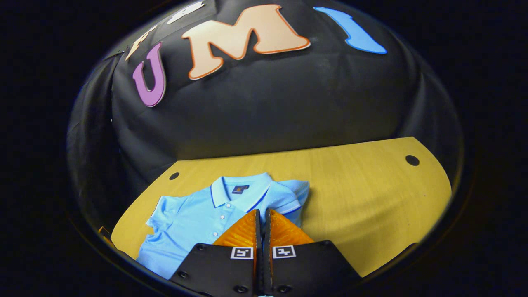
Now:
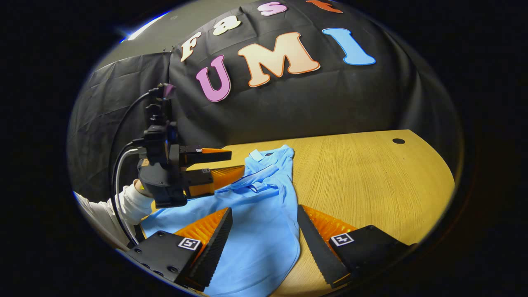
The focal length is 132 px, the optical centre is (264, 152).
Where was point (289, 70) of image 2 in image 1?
[257, 48]
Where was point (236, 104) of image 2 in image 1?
[175, 108]
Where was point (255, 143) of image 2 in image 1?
[212, 160]
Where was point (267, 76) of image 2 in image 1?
[219, 61]
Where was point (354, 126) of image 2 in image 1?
[351, 134]
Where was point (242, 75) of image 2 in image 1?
[182, 64]
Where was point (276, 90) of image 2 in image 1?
[233, 80]
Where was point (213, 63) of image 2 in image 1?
[148, 55]
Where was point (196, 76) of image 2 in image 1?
[133, 75]
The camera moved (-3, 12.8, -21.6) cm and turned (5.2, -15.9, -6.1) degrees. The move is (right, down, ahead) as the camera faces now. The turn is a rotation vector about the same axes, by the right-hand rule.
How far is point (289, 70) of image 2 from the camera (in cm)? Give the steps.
Match in image 1: (257, 48)
Lens distortion: too large to triangulate
Estimated depth ≈ 48.0 cm
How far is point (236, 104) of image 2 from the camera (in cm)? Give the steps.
Match in image 1: (175, 108)
Lens distortion: too large to triangulate
Estimated depth ≈ 67.3 cm
